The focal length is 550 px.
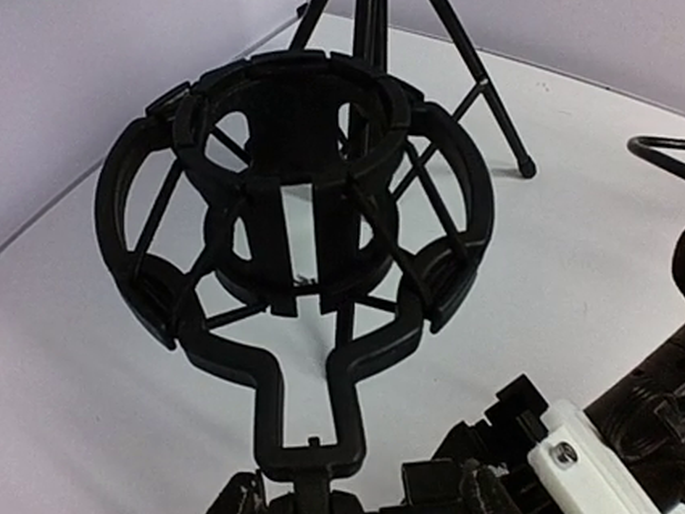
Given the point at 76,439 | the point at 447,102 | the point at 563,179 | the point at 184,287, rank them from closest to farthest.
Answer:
the point at 184,287
the point at 76,439
the point at 563,179
the point at 447,102

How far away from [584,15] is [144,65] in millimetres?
607

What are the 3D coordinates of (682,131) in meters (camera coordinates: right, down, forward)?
(0.448, -0.159, 0.614)

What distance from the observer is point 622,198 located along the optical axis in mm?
540

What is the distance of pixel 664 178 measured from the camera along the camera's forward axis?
1.831ft

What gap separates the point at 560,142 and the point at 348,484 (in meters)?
0.455

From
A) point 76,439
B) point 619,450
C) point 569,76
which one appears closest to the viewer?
point 619,450

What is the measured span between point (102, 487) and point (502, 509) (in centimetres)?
38.7

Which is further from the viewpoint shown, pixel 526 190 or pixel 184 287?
pixel 526 190

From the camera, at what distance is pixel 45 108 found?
0.552 metres

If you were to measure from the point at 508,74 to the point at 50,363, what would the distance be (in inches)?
25.98

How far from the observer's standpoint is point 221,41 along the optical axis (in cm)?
76.3

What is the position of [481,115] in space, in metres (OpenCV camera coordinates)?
(0.170, -0.173, 0.644)

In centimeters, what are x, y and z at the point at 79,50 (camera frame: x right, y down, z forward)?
(-30.9, -23.5, 56.0)

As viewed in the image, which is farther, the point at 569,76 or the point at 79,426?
the point at 569,76

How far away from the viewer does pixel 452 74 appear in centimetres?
71.0

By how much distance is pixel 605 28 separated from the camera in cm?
66.1

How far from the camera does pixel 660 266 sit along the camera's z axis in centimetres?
47.8

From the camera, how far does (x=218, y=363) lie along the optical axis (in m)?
0.104

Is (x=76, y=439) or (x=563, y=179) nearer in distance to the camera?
(x=76, y=439)

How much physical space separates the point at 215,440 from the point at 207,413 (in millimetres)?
25

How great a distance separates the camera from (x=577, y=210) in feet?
1.753

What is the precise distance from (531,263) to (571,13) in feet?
1.382
